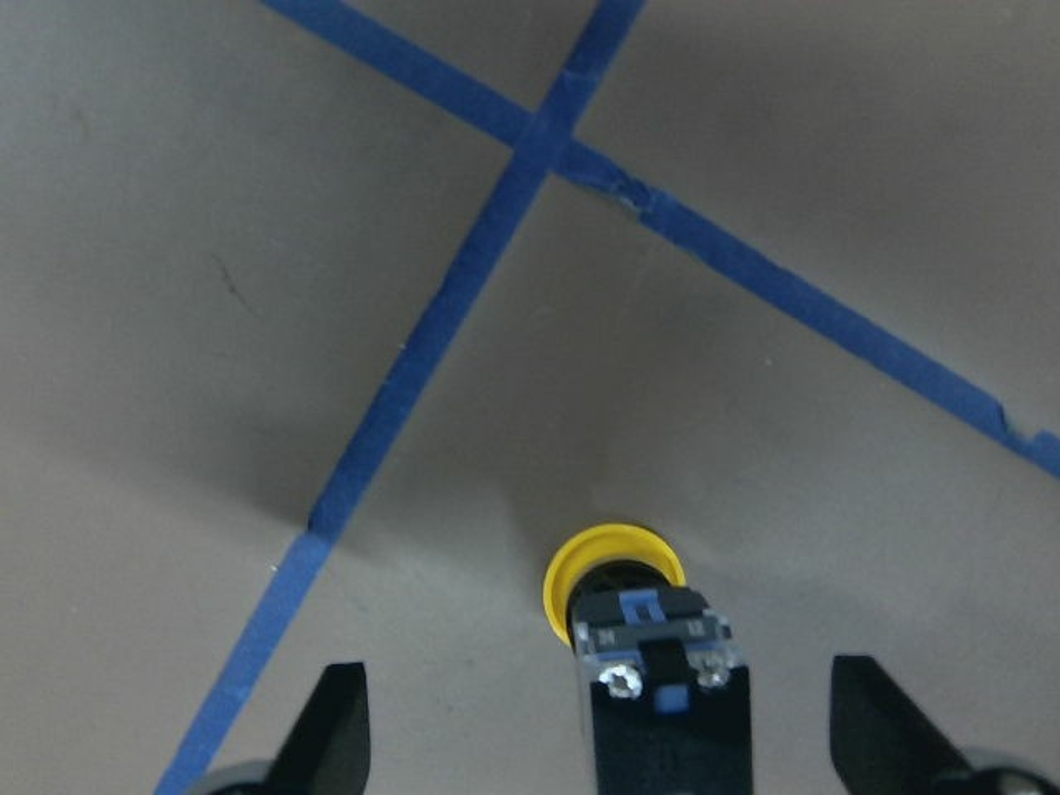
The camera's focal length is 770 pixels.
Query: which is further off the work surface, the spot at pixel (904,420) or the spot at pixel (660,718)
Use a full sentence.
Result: The one that's higher is the spot at pixel (660,718).
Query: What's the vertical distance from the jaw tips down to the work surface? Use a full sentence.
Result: The tool tip's height over the work surface is 2.1 in.
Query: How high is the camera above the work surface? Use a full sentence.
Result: The camera is 7.9 in above the work surface.
